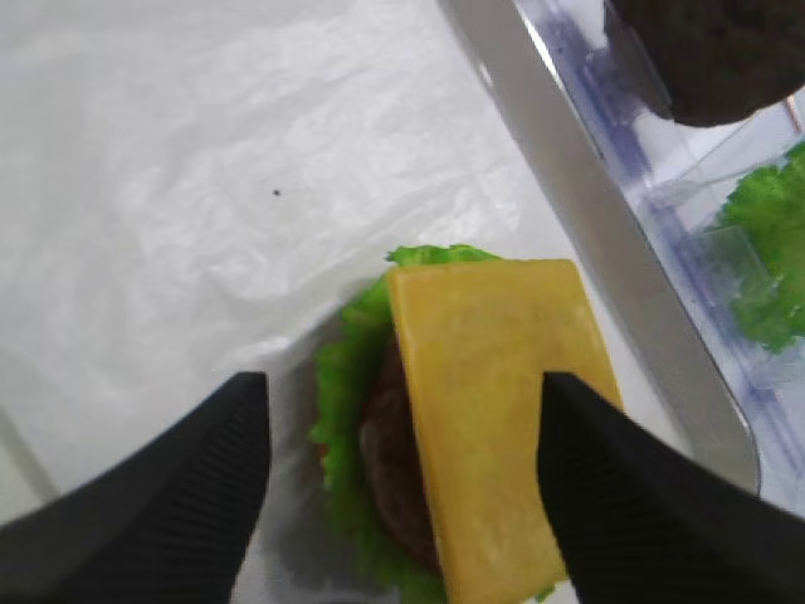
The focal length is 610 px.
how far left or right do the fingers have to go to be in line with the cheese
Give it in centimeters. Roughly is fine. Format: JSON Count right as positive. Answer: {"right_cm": 2}
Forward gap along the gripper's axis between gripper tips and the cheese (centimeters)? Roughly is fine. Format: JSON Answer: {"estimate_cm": 6}
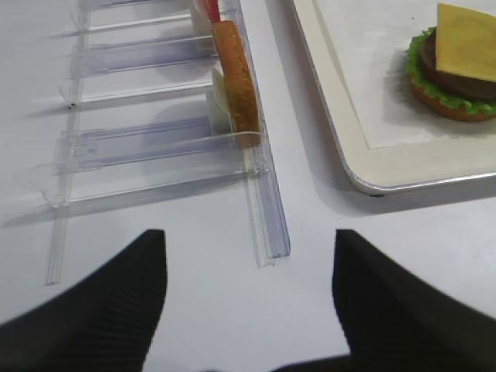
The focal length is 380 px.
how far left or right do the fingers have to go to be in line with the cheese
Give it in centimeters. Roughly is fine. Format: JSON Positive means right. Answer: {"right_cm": 18}
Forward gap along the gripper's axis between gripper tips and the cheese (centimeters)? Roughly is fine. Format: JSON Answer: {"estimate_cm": 23}
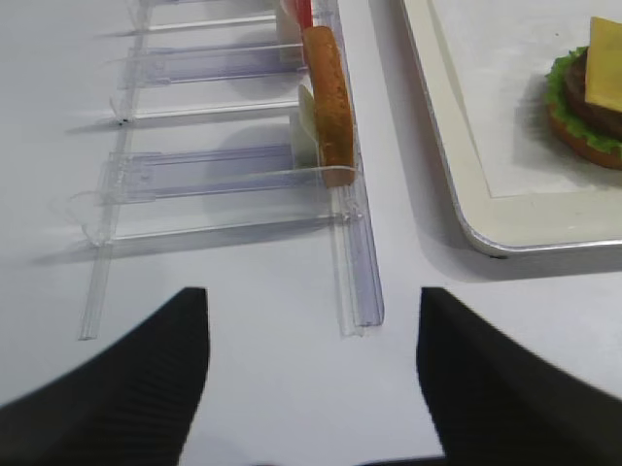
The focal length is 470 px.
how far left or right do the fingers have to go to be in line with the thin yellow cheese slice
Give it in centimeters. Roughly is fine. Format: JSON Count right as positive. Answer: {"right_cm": 19}
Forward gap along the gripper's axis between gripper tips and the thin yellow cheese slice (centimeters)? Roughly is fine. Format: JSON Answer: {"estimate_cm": 21}
